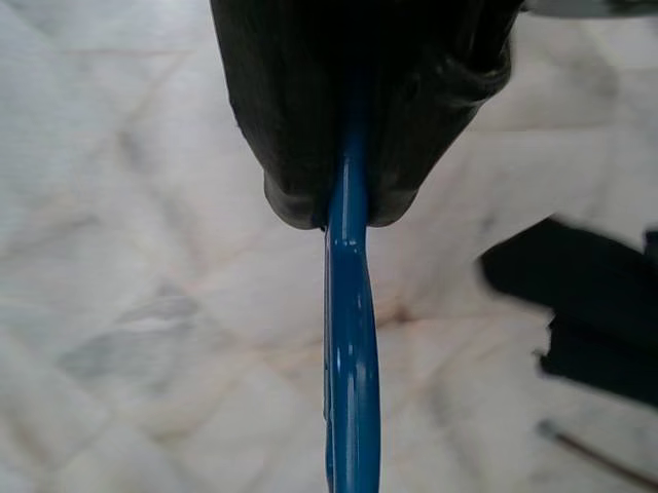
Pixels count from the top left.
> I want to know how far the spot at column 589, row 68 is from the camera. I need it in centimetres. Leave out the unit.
75.4
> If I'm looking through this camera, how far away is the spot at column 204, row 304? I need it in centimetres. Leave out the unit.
74.9
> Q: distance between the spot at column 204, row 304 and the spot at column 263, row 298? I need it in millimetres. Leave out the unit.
111
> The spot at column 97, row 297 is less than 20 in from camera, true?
No.
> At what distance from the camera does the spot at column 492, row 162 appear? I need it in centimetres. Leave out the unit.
75.6
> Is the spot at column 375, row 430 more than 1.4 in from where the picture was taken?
Yes.
